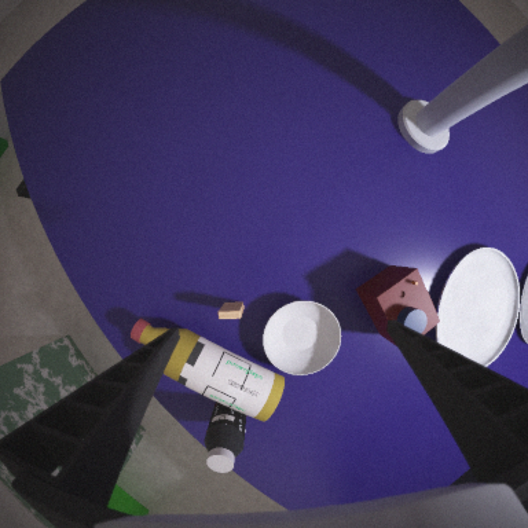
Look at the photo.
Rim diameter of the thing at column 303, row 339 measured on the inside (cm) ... 10
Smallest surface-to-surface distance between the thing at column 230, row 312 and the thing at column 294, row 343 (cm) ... 3
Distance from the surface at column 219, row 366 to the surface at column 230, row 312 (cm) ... 7
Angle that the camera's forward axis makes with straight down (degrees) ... 2
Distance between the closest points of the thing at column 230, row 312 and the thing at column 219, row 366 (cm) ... 4
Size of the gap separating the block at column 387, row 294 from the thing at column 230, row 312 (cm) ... 15
